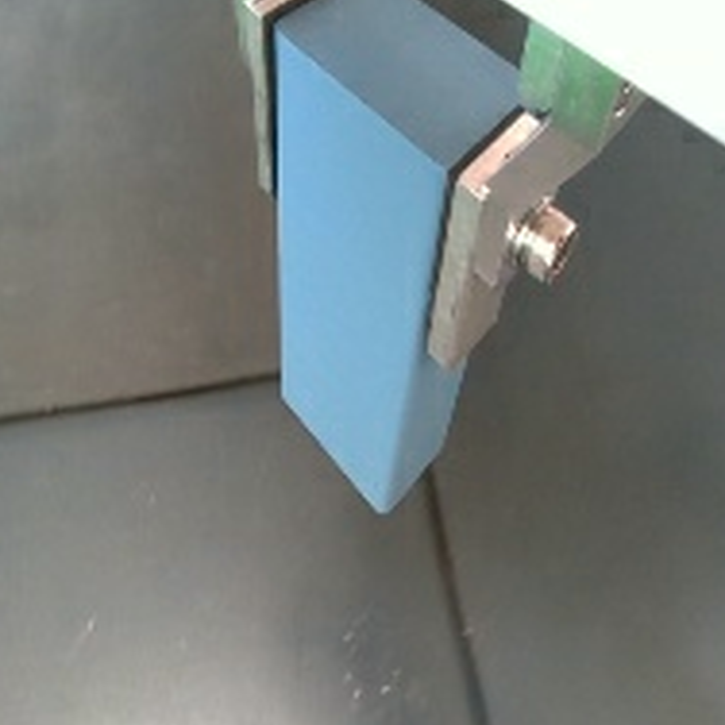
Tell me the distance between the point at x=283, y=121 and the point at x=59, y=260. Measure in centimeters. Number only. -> 21.0
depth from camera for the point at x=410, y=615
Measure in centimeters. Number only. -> 29.0
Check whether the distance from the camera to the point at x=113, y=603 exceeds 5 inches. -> Yes
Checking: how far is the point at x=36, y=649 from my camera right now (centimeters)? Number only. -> 26.9
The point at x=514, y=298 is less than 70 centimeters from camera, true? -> Yes
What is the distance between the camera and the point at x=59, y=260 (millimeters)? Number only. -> 300
